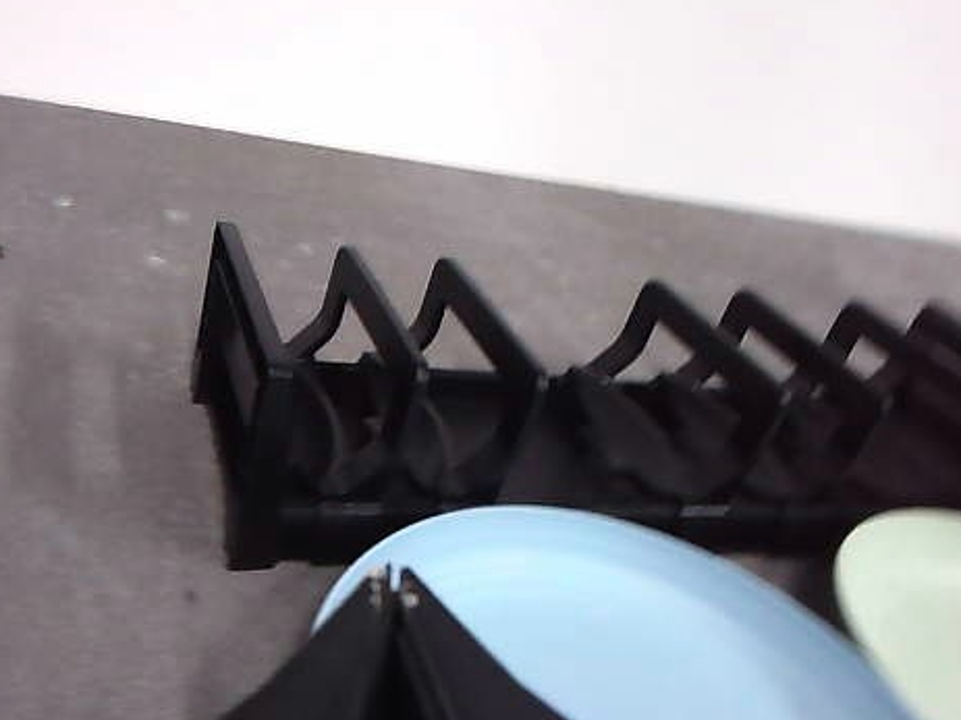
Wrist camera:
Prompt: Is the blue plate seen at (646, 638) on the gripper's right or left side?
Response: right

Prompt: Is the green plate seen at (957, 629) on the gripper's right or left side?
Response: right

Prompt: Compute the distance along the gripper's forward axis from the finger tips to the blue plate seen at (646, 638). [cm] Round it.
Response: 18 centimetres

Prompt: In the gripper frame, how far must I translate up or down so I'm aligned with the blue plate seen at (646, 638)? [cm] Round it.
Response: down: 12 centimetres

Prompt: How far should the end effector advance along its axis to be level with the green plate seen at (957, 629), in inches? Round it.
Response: 9 inches

